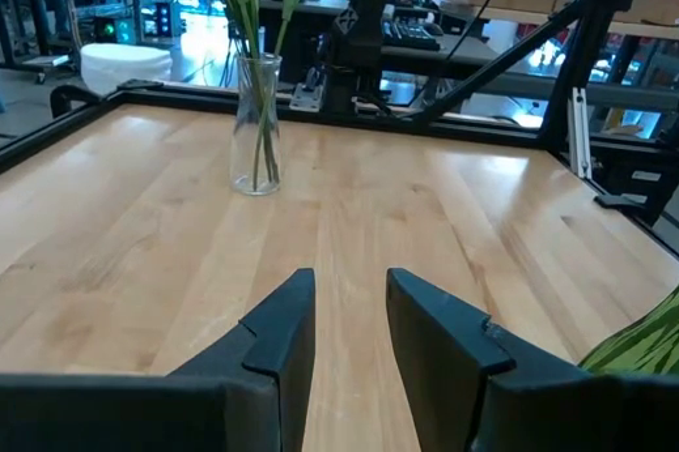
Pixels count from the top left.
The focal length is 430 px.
fingertip-to-green vase lateral offset ... 17.1 cm to the right
axial distance tip to the green vase ... 8.3 cm
the green vase up/down from approach axis (gripper frame) ... 7.5 cm down
